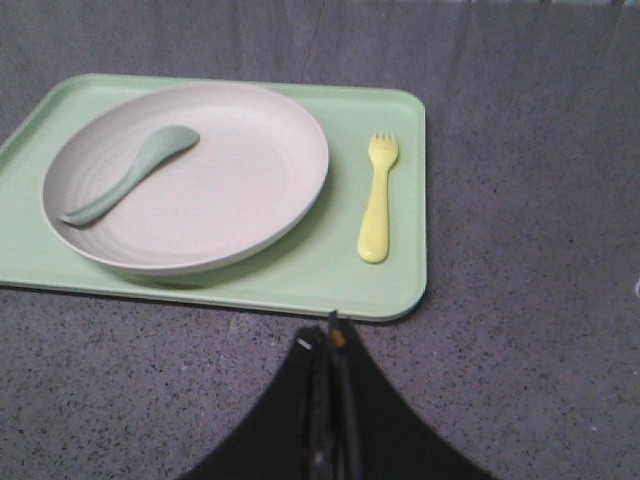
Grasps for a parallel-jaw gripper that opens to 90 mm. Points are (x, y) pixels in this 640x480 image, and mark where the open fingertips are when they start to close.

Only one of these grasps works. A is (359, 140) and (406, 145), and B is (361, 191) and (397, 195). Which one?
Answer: B

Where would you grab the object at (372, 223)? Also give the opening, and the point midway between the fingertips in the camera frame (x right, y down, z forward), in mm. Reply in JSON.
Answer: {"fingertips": [[357, 193], [401, 196]], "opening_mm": 36, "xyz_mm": [52, -28, 407]}

